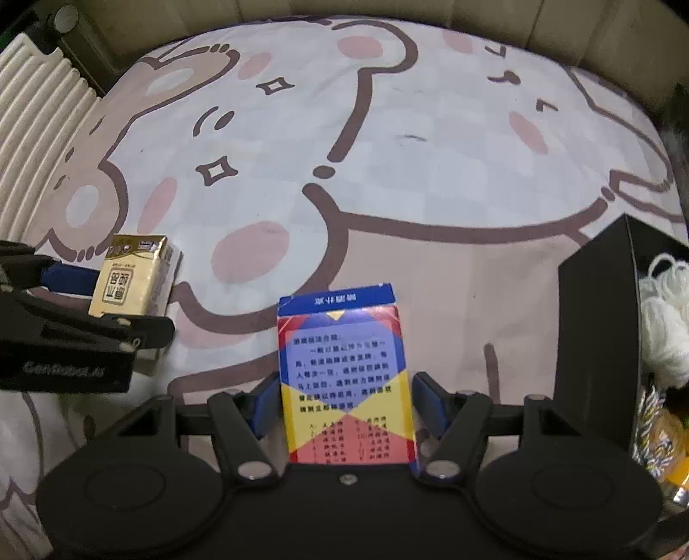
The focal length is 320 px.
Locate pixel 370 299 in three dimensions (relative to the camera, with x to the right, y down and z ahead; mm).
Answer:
(8, 0, 139)

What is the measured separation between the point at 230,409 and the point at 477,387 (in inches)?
4.99

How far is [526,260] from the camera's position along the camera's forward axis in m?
0.175

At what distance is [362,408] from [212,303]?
0.360 feet

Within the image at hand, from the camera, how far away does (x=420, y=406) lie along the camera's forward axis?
12.4cm

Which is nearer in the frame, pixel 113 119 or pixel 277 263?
pixel 277 263

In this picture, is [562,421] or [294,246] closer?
[562,421]

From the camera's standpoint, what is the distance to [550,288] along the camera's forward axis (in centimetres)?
17.0

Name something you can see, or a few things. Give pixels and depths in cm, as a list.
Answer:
- card box [345, 379]: 13.0 cm

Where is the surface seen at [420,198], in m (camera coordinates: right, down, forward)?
(0.043, -0.063, 0.190)

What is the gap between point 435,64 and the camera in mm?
228

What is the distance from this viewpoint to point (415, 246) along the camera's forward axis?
0.181 m

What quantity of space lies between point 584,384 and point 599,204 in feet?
0.497

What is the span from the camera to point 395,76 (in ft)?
0.735

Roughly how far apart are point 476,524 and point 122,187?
31.2 cm

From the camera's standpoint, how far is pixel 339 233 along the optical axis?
18.6 centimetres

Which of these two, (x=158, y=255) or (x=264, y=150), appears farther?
(x=264, y=150)

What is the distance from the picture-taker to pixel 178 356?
0.557 feet
